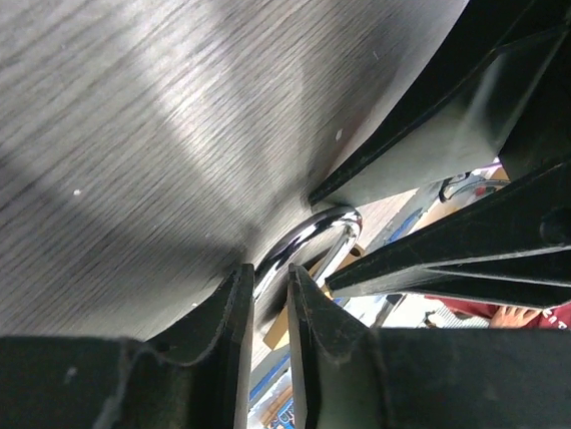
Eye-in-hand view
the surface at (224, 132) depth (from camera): 93 mm
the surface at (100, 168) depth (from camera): 72 mm
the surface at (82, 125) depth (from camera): 64 mm
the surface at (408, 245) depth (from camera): 122 mm
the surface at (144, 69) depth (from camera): 66 mm
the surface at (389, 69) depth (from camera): 142 mm
